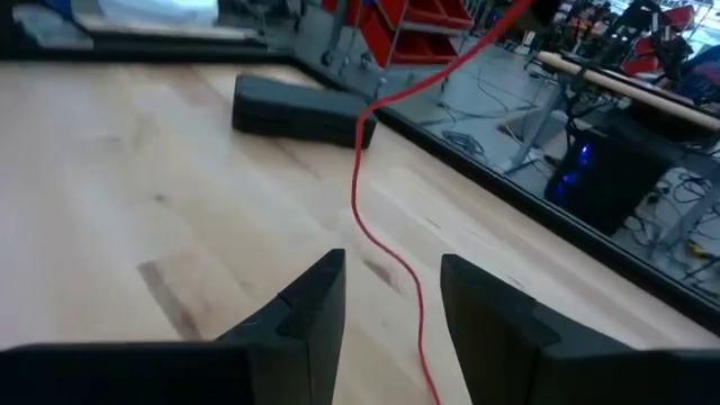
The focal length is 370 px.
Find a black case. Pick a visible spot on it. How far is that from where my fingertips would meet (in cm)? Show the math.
Where the fingertips would meet: at (397, 266), depth ≈ 10.9 cm
Black case: at (284, 110), depth ≈ 38.2 cm
Forward = object depth - fingertip depth = 38.2 - 10.9 = 27.3 cm
Right of the fingertips ≈ -9.2 cm
Down from the fingertips ≈ -11.7 cm
Distance = √(forward² + right² + down²) = √(27.3² + (-9.2)² + (-11.7)²) = 31.1 cm
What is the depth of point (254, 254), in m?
0.254
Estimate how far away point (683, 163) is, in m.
1.954
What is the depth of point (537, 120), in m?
2.556
